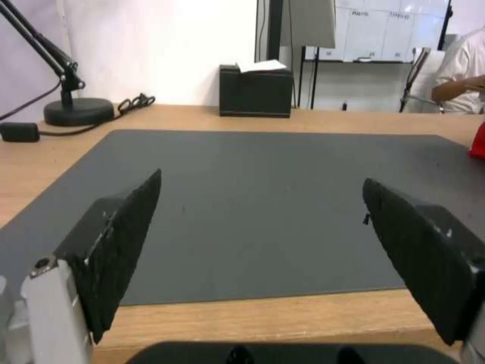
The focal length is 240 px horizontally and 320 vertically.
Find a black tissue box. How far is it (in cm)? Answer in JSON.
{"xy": [260, 94], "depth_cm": 64.9}
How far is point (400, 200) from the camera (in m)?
0.096
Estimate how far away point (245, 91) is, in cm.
64.0
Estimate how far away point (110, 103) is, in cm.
59.4
